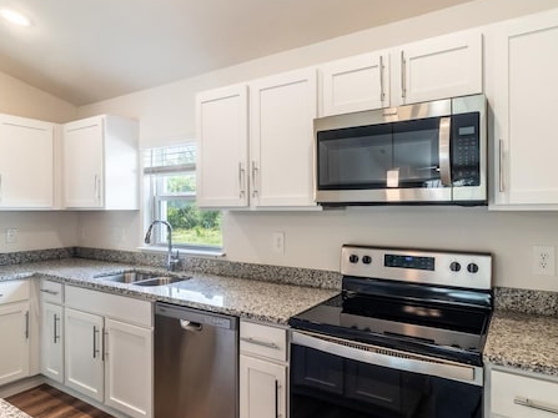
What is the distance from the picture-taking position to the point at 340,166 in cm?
180

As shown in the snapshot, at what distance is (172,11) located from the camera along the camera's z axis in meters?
2.23

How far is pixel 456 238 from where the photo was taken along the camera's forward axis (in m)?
1.87

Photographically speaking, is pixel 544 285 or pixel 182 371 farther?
pixel 182 371

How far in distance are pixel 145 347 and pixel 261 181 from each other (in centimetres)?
117

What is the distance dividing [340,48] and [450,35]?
77cm

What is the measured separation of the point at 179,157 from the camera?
3.08 m

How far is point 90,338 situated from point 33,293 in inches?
29.4

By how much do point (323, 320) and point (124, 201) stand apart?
2.20 meters

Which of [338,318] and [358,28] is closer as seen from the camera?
[338,318]

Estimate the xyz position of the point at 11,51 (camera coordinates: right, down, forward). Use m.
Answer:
(-2.06, -1.21, 3.00)

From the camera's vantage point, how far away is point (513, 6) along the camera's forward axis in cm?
174

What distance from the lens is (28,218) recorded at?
350cm

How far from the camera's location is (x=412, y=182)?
1.58 metres

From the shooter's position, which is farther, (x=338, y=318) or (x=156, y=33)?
(x=156, y=33)

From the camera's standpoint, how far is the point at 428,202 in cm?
156

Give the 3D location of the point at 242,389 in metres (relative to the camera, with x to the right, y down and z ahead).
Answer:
(-0.17, 0.86, 1.81)

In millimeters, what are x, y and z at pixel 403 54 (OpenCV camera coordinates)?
(559, -690, 1686)

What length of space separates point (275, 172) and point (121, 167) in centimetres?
168

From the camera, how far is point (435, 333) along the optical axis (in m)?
1.46

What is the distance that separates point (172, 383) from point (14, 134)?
2.43 metres

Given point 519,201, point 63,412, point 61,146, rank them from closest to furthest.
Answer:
point 519,201
point 63,412
point 61,146

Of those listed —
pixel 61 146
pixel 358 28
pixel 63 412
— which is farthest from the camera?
pixel 61 146
